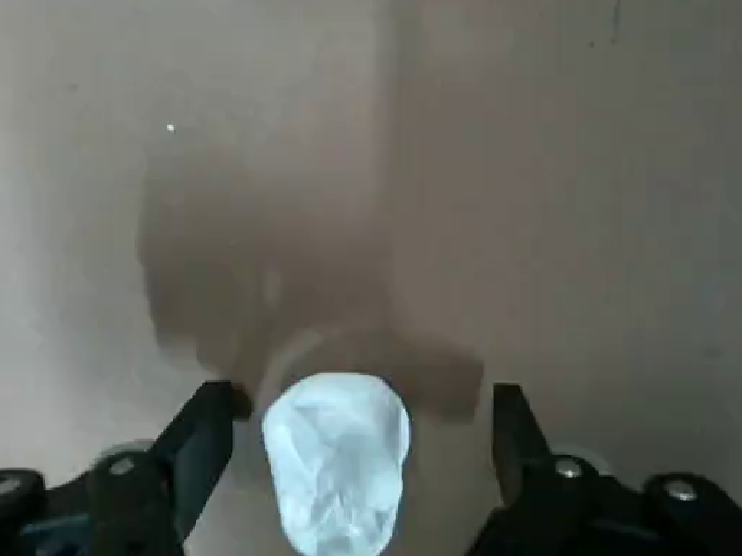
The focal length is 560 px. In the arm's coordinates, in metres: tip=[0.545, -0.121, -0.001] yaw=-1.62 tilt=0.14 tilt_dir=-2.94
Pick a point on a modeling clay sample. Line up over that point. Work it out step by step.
Modeling clay sample: at (337, 461)
Going straight down, the gripper lands at: (364, 402)
Error right in the image ~ -0.007 m
Error up in the image ~ -0.008 m
Image right, in the arm's axes = (cos(yaw), sin(yaw)) = (cos(-1.62), sin(-1.62)) = (-0.049, -0.999)
Image up, in the arm's axes = (-sin(yaw), cos(yaw)) = (0.999, -0.049)
Move = error right * image right + error up * image up = -0.007 * (-0.049, -0.999) + (-0.008) * (0.999, -0.049) = (-0.008, 0.007) m
New position = tip + move = (0.545, -0.121) + (-0.008, 0.007) = (0.537, -0.114) m
Length of the move = sqrt((-0.008)**2 + 0.007**2) = 0.011 m
Lined up before the move (within 0.02 m)? 0.011 < 0.02, so yes
